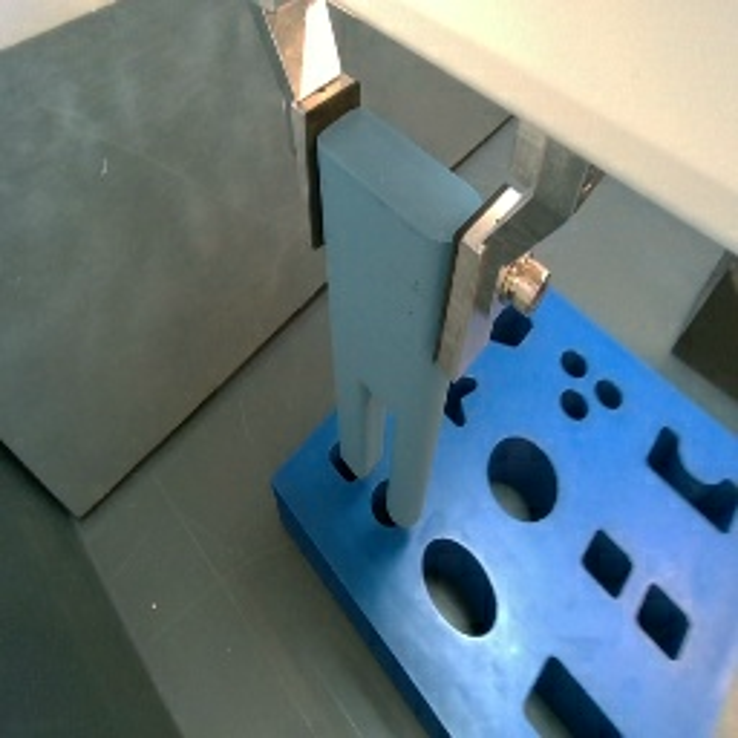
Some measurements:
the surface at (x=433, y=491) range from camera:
271 millimetres.
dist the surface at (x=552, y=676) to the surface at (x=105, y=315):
324 millimetres.
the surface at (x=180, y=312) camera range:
335 millimetres.
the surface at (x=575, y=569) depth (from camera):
251 millimetres.
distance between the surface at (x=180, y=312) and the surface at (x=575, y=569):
292 millimetres.
